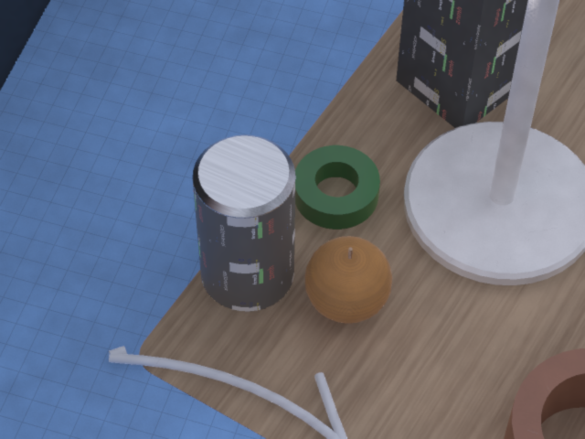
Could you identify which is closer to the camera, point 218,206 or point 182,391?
point 218,206

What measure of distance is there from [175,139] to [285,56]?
11.9cm

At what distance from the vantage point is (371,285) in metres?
0.948

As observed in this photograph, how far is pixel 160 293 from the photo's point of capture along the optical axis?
3.281 ft

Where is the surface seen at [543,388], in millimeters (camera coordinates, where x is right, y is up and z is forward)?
(159, -107, 903)

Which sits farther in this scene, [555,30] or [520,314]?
[555,30]

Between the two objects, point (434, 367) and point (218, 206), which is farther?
point (434, 367)

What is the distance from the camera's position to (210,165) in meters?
0.911

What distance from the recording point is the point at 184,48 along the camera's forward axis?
1131 mm

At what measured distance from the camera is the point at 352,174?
3.433ft

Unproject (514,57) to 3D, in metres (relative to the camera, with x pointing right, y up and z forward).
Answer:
(0.165, 0.121, 1.060)

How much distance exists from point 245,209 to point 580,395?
0.834ft

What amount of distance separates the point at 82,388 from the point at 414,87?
0.348 metres

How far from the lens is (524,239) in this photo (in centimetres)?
101.0

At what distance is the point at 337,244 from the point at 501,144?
0.134 m

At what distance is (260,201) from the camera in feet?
2.935

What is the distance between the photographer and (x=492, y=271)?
995 millimetres
